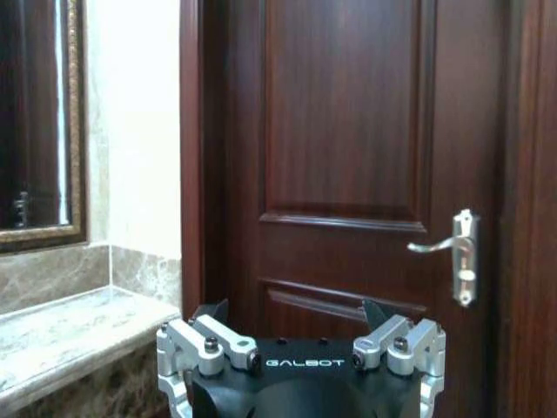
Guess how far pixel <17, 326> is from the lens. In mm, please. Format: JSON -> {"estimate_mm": 701}
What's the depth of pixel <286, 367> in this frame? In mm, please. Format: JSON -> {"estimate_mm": 129}
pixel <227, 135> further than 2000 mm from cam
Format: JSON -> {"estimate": false}
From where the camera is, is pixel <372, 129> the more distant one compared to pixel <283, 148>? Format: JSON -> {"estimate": false}
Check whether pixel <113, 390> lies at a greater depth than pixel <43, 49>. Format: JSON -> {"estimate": false}
